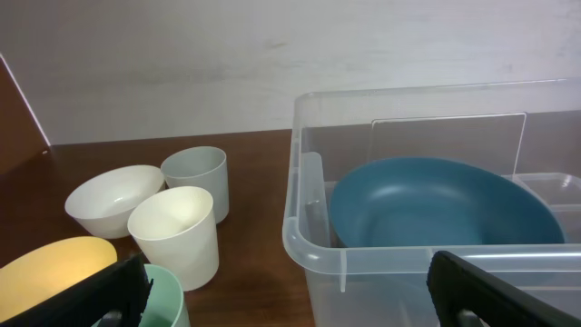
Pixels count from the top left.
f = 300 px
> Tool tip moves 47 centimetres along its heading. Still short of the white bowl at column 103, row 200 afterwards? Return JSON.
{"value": false}
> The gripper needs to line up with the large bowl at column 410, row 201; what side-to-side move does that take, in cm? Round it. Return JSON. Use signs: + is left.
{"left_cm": -14}
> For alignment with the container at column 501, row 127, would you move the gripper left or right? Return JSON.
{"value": "right"}
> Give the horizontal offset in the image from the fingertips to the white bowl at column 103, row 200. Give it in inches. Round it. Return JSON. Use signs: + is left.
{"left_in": 10}
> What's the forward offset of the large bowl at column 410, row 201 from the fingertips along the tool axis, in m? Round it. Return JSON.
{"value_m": 0.22}
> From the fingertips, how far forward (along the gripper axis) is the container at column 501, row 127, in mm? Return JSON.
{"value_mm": 282}
